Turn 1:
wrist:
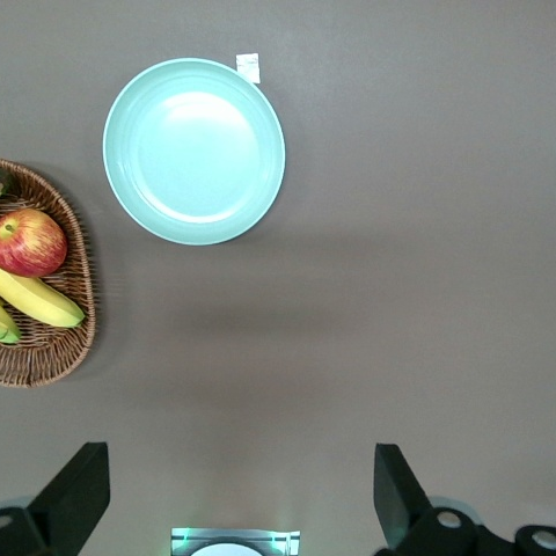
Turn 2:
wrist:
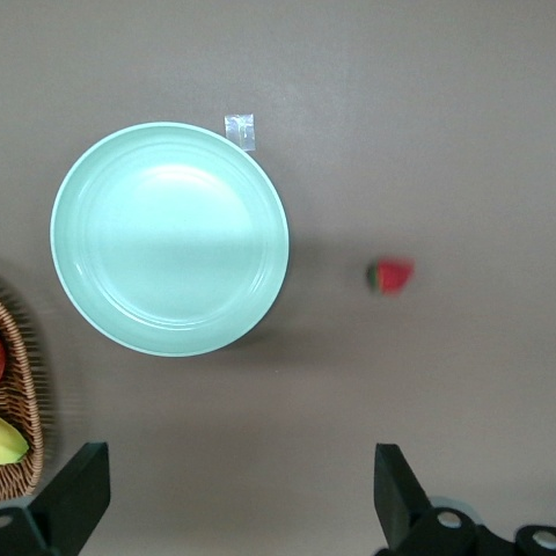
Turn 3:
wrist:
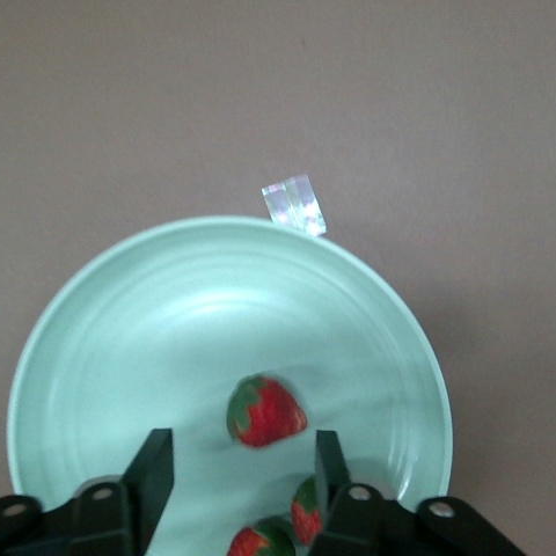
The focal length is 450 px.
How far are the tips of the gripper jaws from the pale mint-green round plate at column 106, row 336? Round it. Around 10 cm.
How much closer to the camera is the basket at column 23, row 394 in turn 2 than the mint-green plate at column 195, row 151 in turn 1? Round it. 10 cm.
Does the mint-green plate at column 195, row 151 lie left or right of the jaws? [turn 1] Left.
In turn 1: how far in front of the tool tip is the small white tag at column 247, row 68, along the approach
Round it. Around 35 cm.
